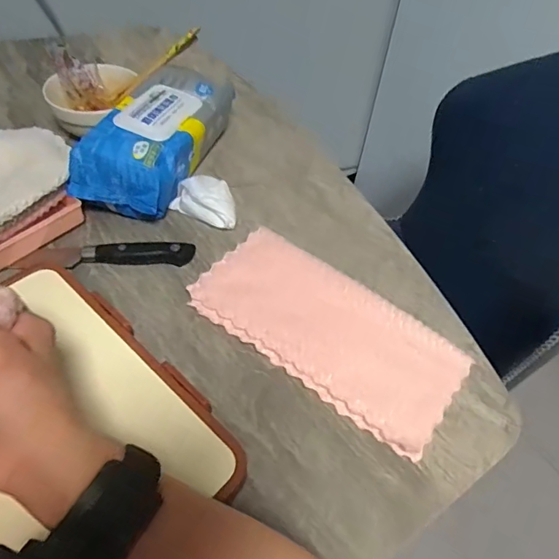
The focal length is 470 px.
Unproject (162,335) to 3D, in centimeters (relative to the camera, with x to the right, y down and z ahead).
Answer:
(-10.1, 4.8, 41.1)

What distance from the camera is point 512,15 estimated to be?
0.943 meters

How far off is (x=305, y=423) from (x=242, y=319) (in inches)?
4.07

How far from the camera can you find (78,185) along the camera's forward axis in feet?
1.500

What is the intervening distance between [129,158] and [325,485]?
0.330 metres

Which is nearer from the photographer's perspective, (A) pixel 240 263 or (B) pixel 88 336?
(B) pixel 88 336

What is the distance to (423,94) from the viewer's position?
3.744 ft

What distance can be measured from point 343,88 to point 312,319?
2.785ft

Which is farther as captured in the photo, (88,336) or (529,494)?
(529,494)

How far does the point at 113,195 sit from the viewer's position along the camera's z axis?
0.466 meters

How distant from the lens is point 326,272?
447mm

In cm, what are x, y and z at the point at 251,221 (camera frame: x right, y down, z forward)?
(-3.0, -6.3, 50.9)

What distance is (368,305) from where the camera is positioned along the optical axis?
43.2cm

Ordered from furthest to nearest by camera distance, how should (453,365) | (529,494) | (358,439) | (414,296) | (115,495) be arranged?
(529,494) → (414,296) → (453,365) → (358,439) → (115,495)

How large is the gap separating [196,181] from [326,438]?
0.299 meters

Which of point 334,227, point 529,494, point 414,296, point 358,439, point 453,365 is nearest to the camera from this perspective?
point 358,439

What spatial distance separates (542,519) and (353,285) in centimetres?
98.0

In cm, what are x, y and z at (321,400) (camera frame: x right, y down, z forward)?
(3.4, 9.6, 38.2)

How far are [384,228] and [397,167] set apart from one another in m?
0.777

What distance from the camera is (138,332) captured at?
41.0cm

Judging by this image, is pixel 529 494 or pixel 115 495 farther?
pixel 529 494

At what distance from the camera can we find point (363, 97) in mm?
1167

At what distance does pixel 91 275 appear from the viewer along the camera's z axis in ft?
1.465
